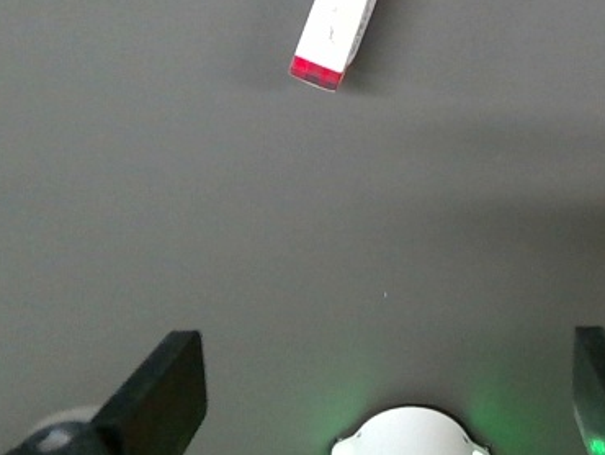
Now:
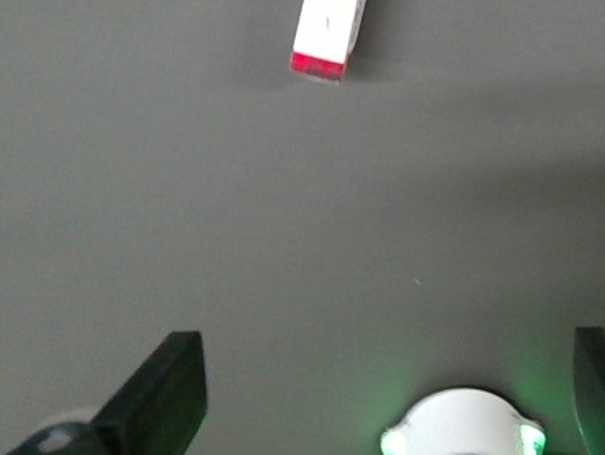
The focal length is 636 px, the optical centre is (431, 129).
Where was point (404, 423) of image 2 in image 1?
[356, 435]
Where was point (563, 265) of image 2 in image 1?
[529, 296]
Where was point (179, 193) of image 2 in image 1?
[164, 180]
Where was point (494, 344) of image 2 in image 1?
[453, 366]
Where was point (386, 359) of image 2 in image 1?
[346, 368]
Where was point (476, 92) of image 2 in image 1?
[465, 117]
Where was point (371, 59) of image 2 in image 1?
[369, 73]
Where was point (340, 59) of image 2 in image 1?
[339, 69]
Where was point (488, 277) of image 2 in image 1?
[455, 299]
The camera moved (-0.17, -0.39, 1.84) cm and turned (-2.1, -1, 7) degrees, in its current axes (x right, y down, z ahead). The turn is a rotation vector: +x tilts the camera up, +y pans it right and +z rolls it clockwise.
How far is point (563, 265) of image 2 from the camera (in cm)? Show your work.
Same point in image 1: (529, 296)
Lens distortion: small
Without the rotation = (529, 296) rotated by (2.1, 1, -7) degrees = (558, 258)
Shift in y = 258 - 265 = -7 px, too small to triangulate
Depth ≈ 67.8 cm
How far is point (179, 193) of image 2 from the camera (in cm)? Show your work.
Same point in image 1: (164, 180)
Lens distortion: small
Without the rotation = (164, 180) rotated by (2.1, 1, -7) degrees = (184, 188)
Shift in x = 184 - 179 = 5 px, too small to triangulate
Depth ≈ 64.0 cm
